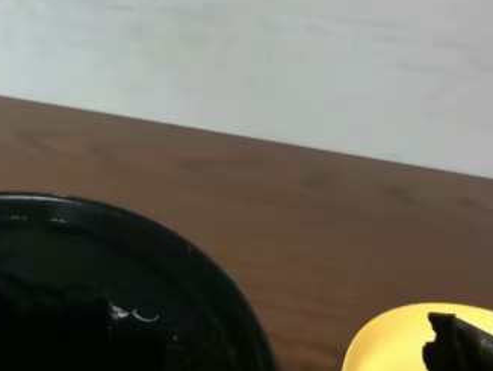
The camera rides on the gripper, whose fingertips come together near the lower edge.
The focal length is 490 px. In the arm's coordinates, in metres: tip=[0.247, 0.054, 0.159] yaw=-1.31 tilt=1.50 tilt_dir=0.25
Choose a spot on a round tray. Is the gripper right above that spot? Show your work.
Round tray: at (89, 321)
Where the gripper would land: below the picture
Offset right in the picture ≈ -0.045 m
Offset up in the picture ≈ 0.180 m
Picture right, in the arm's axes = (cos(yaw), sin(yaw)) = (cos(-1.31), sin(-1.31)) = (0.258, -0.966)
Picture up, in the arm's axes = (-sin(yaw), cos(yaw)) = (0.966, 0.258)
Move = offset right · picture right + offset up · picture up = -0.045 · (0.258, -0.966) + 0.180 · (0.966, 0.258) = (0.162, 0.090) m
New position = tip + move = (0.247, 0.054) + (0.162, 0.090) = (0.409, 0.144) m
Length of the move = √(0.162² + 0.090²) = 0.185 m
Lined up (within 0.02 m)? 0.185 ≥ 0.02, so no
